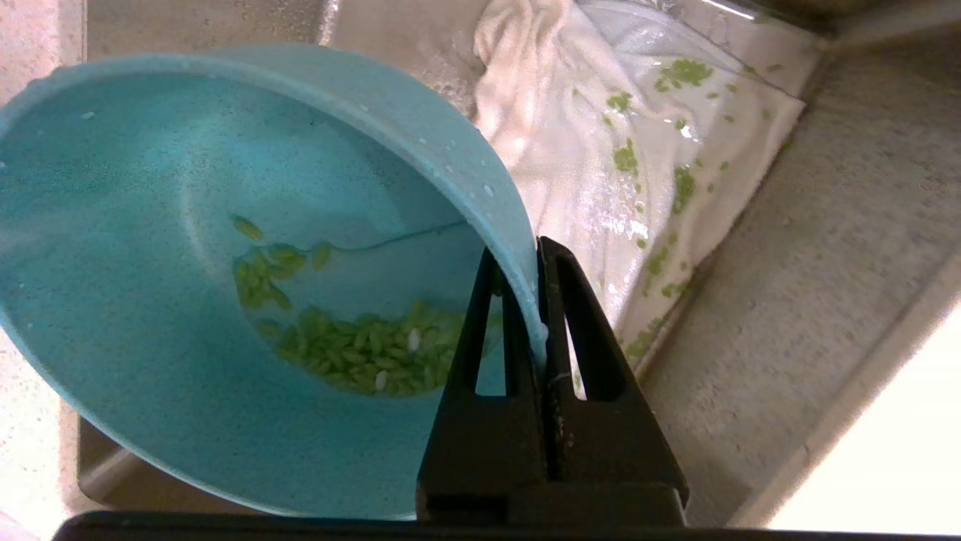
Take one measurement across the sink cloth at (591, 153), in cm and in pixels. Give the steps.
Actual size ~ 23.5 cm
Endpoints: (479, 81), (722, 239)
Apparent size = sqrt((722 - 479)**2 + (239 - 81)**2) = 290 px
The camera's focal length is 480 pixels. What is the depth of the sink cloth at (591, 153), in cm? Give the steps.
Distance from the camera = focal length * actual size / apparent size = 480 * 23.5 / 290 = 38.9 cm
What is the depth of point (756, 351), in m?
0.303
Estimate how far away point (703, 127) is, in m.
0.371
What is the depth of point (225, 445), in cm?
14.9
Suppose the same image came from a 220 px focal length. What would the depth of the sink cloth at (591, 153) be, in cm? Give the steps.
Distance from the camera = focal length * actual size / apparent size = 220 * 23.5 / 290 = 17.8 cm
